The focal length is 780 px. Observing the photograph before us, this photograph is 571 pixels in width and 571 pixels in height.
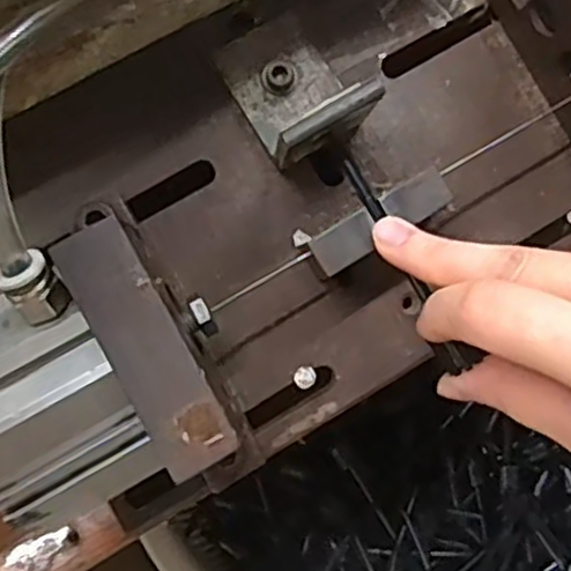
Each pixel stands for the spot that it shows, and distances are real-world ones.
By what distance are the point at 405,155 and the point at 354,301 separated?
0.057 m

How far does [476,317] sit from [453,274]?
29mm

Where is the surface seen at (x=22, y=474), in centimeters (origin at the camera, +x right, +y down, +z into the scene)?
(-7.2, 5.2, 22.8)

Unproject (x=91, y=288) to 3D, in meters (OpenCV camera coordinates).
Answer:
(-0.050, 0.000, 0.209)

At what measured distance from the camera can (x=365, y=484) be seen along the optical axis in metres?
0.446

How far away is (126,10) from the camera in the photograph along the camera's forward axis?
0.294 meters

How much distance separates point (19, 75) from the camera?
290 mm

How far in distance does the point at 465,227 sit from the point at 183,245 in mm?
103

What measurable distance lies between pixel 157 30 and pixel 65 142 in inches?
2.22

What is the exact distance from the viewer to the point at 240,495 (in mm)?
465

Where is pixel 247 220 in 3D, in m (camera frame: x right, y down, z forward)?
(-0.013, -0.024, 0.281)

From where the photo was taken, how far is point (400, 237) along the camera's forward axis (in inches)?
9.62

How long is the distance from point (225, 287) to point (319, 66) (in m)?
0.086

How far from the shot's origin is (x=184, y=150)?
281mm

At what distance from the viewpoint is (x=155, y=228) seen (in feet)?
0.919

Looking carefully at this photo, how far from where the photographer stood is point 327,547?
0.456m

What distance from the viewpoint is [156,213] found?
0.280m

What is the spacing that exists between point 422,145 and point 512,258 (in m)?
0.083
